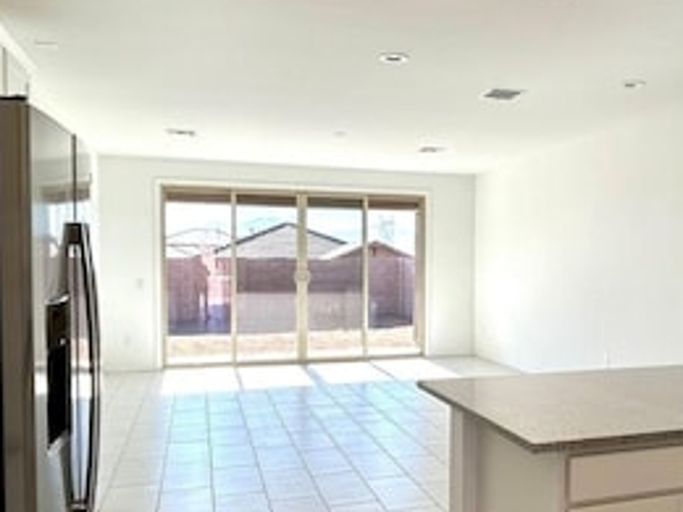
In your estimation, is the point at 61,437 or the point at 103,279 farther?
the point at 103,279

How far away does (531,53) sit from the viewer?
398cm

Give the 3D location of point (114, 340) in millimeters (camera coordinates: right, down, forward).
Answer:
(-2613, 1030, 8772)

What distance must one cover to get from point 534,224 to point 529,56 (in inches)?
155

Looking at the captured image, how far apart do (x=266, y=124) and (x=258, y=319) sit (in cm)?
332

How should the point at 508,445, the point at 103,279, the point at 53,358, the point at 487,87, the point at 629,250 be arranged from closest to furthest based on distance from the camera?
1. the point at 53,358
2. the point at 508,445
3. the point at 487,87
4. the point at 629,250
5. the point at 103,279

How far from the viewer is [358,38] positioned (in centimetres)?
390

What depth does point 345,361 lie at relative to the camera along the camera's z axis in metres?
9.12

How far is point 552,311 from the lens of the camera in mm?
7281

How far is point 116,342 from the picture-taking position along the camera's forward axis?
8791 millimetres

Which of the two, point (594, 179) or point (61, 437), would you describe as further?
point (594, 179)

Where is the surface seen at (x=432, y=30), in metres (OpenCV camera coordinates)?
(0.52, -1.21, 3.67)

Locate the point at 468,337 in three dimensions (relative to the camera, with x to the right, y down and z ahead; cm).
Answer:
(190, 118, 960)

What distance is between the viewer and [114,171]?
28.9 ft

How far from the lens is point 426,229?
9497 millimetres

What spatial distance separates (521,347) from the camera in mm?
8078

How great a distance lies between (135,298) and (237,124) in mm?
3261

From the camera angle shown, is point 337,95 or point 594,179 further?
point 594,179

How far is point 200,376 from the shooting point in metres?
8.33

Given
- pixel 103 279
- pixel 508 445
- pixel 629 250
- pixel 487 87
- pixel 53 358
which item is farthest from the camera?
pixel 103 279

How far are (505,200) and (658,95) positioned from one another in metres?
3.69

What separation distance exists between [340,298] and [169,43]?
5.44 meters

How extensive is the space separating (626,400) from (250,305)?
7.03 metres
